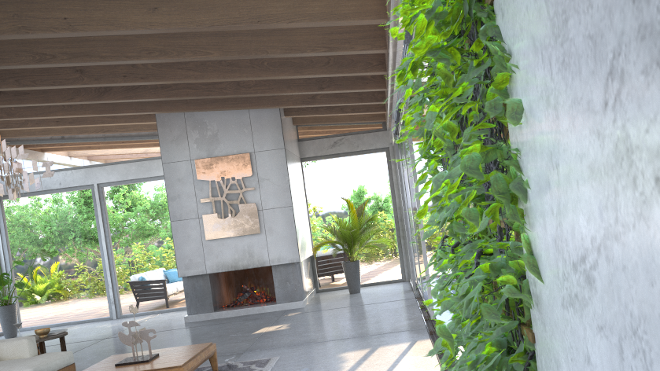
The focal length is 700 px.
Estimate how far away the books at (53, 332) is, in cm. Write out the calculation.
Opposite edges: (35, 333), (67, 330)
Physical size ~ 39.8 cm
Apparent size = sqrt((67 - 35)**2 + (333 - 330)**2) = 32 px
Depth = focal length * physical size / apparent size = 700 * 39.8 / 32 = 870.6 cm
